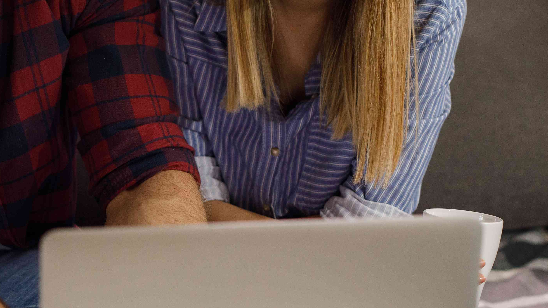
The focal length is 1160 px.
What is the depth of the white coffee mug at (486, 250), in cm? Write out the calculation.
Edge pixels: (423, 211), (480, 299)
Real size: about 11.2 cm
Apparent size = sqrt((480 - 423)^2 + (299 - 211)^2) = 105 px
Depth = focal length * real size / apparent size = 1160 * 11.2 / 105 = 123.7 cm
